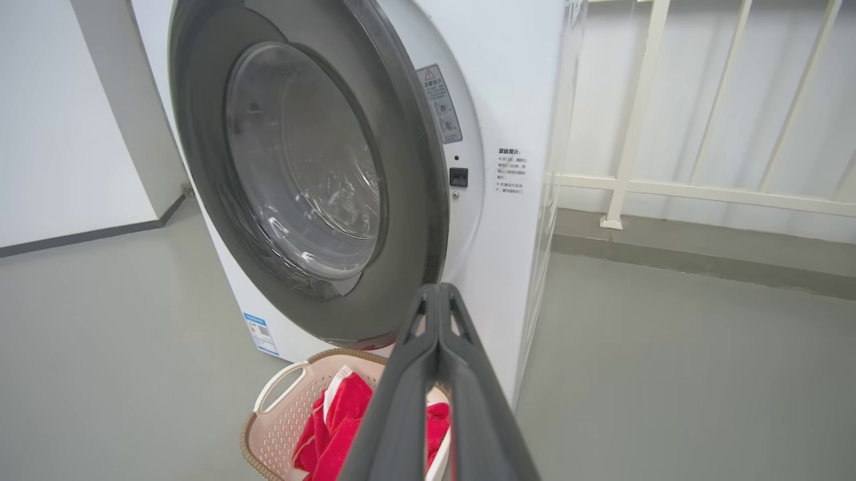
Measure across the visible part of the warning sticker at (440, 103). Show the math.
True size ≈ 8.7 cm
Opposite edges: (426, 66), (455, 141)
Size in the image = √((455 − 426)² + (141 − 66)²) = 80 px
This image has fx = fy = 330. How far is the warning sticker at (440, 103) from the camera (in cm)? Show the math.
Depth = focal length × true size / size in the image = 330 × 8.7 / 80 = 35.9 cm
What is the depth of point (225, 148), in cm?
51.5
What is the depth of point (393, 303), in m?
0.452
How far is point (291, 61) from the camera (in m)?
0.420
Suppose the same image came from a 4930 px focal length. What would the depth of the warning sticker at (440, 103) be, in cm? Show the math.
Depth = focal length × true size / size in the image = 4930 × 8.7 / 80 = 536.1 cm
